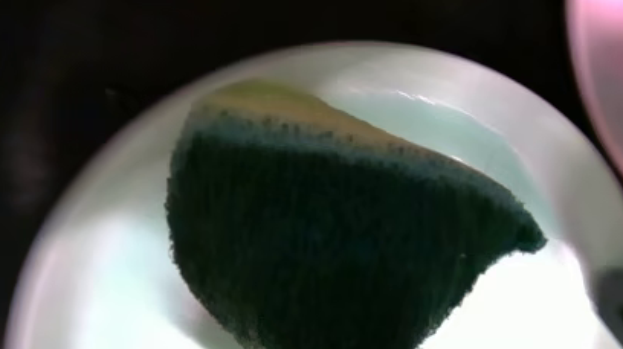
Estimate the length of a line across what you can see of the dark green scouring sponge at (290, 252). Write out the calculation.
True size ≈ 4.2 cm
Edges: (220, 323), (403, 140)
Apparent size = √((403 − 220)² + (323 − 140)²) = 259 px
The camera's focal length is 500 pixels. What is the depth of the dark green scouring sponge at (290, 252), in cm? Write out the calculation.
Depth = focal length × true size / apparent size = 500 × 4.2 / 259 = 8.1 cm
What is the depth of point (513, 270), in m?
0.163
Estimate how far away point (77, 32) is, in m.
0.128
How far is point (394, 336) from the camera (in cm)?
7.5
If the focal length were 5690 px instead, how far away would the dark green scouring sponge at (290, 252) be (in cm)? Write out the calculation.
Depth = focal length × true size / apparent size = 5690 × 4.2 / 259 = 92.3 cm
